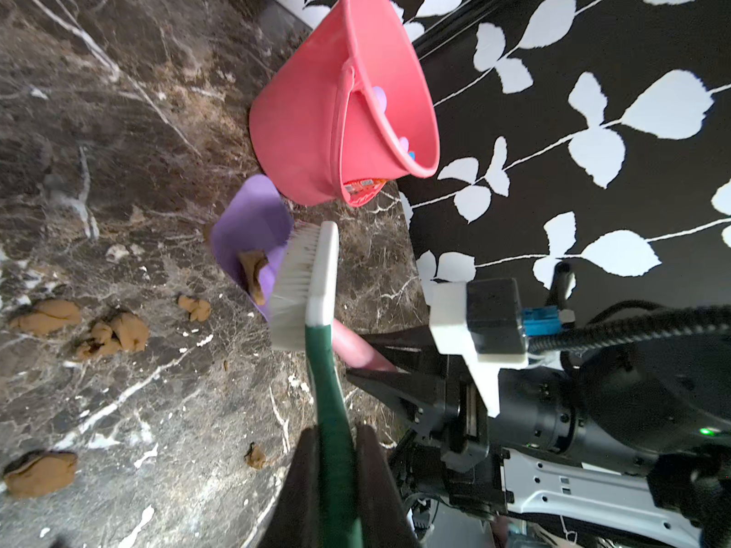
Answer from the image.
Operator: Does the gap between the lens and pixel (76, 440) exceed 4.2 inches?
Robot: Yes
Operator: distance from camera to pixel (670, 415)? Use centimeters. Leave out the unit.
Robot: 16.9
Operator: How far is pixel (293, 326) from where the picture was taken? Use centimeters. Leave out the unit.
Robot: 12.7
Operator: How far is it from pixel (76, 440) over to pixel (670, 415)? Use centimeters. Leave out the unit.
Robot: 34.2
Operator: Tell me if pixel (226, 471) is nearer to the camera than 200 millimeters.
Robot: No
